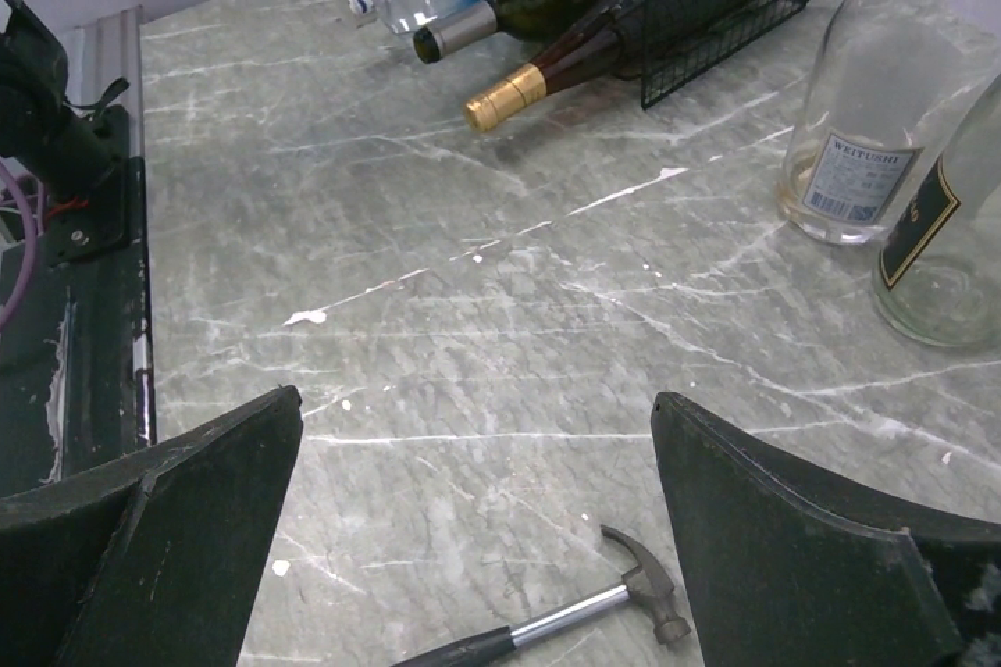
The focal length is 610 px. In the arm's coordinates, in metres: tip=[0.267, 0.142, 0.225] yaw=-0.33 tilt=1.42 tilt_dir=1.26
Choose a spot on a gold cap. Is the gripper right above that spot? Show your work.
Gold cap: pixel (520, 89)
Going straight down, the gripper lands at: (544, 567)
Gap right in the picture ≈ -0.001 m
Gap up in the picture ≈ 0.339 m
Picture right, in the arm's axes = (cos(yaw), sin(yaw)) = (cos(-0.33), sin(-0.33)) = (0.946, -0.324)
Picture up, in the arm's axes = (-sin(yaw), cos(yaw)) = (0.324, 0.946)
Move = gap right × picture right + gap up × picture up = -0.001 × (0.946, -0.324) + 0.339 × (0.324, 0.946) = (0.109, 0.321) m
Goal = tip + move = (0.267, 0.142) + (0.109, 0.321) = (0.376, 0.463) m
Distance to move = √(0.109² + 0.321²) = 0.339 m
Lined up (within 0.02 m)? 0.339 ≥ 0.02, so no
